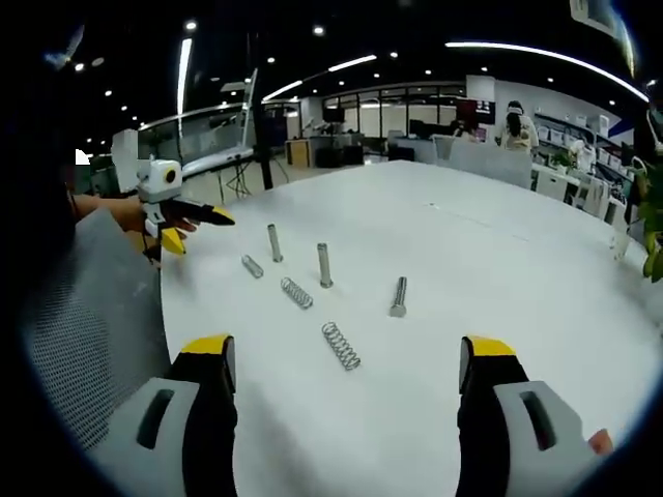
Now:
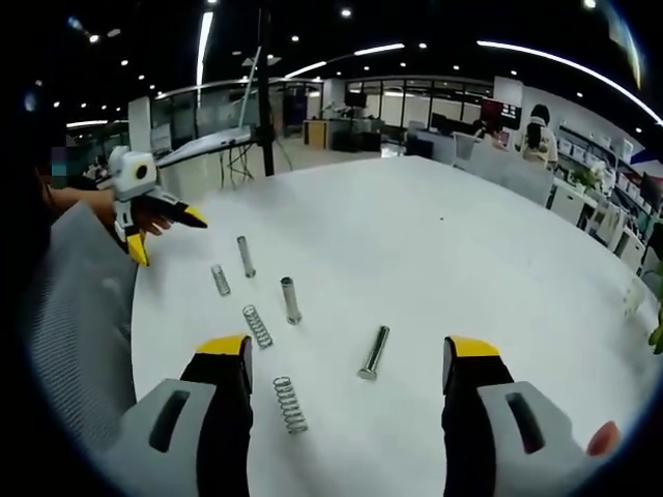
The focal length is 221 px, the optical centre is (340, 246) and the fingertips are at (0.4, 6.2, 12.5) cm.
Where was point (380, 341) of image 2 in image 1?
[401, 286]
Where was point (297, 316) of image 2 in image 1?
[329, 281]
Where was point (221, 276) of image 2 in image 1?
[252, 263]
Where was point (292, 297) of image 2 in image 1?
[326, 262]
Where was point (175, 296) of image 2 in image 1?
[208, 285]
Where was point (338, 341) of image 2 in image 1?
[367, 293]
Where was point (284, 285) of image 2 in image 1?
[320, 248]
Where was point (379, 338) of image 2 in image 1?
[400, 284]
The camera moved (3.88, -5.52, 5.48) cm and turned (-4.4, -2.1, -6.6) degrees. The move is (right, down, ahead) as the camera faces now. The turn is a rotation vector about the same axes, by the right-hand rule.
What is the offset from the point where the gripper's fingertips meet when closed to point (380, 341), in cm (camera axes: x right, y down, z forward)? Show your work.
Match in image 1: (401, 286)
Lens distortion: too large to triangulate
Estimated depth ~ 19.8 cm
Right of the camera ~ 3.9 cm
Down from the camera ~ 9.3 cm
Offset = (right, down, depth) - fingertips = (3.9, 9.3, 19.8) - (0.4, 6.2, 12.5) = (3.5, 3.1, 7.3) cm
Would closing now pinch that exact spot? no
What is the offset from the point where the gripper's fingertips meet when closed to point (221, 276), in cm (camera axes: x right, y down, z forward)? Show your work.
Match in image 1: (252, 263)
Lens distortion: too large to triangulate
Estimated depth ~ 27.0 cm
Right of the camera ~ -16.4 cm
Down from the camera ~ 4.3 cm
Offset = (right, down, depth) - fingertips = (-16.4, 4.3, 27.0) - (0.4, 6.2, 12.5) = (-16.8, -1.9, 14.5) cm
Would closing now pinch that exact spot? no
